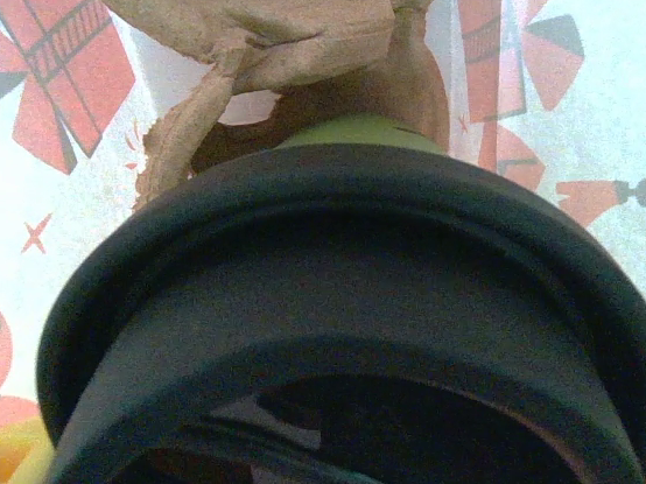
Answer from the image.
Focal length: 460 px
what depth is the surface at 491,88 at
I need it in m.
0.162 meters

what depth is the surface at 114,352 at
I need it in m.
0.067 meters

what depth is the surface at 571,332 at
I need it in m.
0.068 meters

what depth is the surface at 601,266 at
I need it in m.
0.063 meters

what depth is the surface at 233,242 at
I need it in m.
0.068 meters

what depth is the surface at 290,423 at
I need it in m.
0.072 meters

